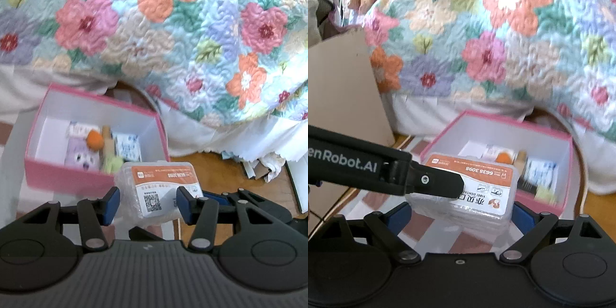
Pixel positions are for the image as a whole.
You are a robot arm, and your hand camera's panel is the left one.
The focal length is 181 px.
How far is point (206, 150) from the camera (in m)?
0.68
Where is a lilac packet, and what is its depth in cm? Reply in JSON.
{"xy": [83, 157], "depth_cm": 36.8}
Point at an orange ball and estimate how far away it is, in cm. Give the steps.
Pixel: (95, 140)
Opposite edges: (92, 150), (99, 131)
Size in the image = sqrt((99 - 92)^2 + (150 - 131)^2) = 20 px
Actual size ≈ 4.5 cm
Distance = focal length * actual size / size in the image = 181 * 4.5 / 20 = 40.7 cm
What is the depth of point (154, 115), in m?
0.47
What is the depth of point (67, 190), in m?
0.32
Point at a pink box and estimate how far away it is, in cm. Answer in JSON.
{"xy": [61, 174], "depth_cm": 27.1}
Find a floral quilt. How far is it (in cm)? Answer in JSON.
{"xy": [169, 48], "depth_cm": 33.3}
